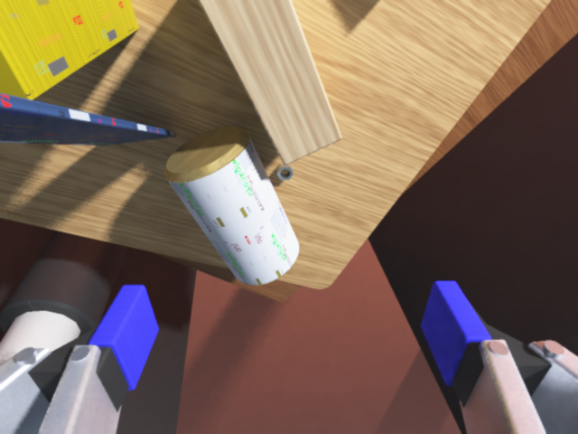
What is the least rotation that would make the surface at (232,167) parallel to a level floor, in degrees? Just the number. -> 34
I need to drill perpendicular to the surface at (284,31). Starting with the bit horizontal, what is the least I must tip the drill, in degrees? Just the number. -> 90
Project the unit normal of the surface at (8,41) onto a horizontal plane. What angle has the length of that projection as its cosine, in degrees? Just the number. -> 0
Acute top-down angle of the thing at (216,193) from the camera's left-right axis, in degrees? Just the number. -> 71
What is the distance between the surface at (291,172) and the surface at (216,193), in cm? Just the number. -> 9
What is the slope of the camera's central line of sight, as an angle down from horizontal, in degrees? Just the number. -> 52
